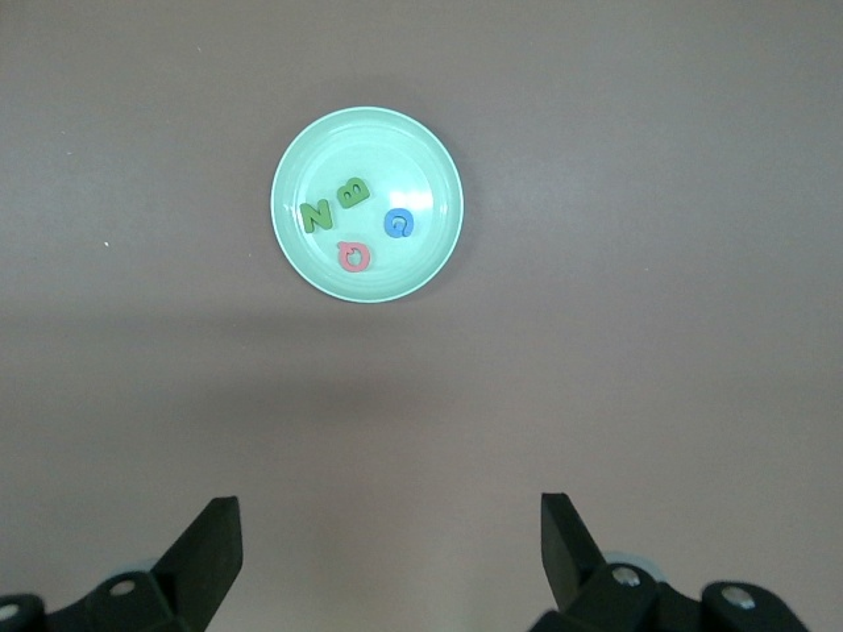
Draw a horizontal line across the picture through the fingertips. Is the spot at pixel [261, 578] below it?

Yes.

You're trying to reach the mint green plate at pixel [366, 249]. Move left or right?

That's left.

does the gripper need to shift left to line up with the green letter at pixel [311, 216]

Yes

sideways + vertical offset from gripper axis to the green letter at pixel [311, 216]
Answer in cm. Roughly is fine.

The gripper should go 11 cm to the left and 12 cm up.

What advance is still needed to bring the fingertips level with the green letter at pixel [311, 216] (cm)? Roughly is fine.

40 cm more.

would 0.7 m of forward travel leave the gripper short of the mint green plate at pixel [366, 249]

No

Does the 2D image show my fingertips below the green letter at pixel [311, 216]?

Yes.

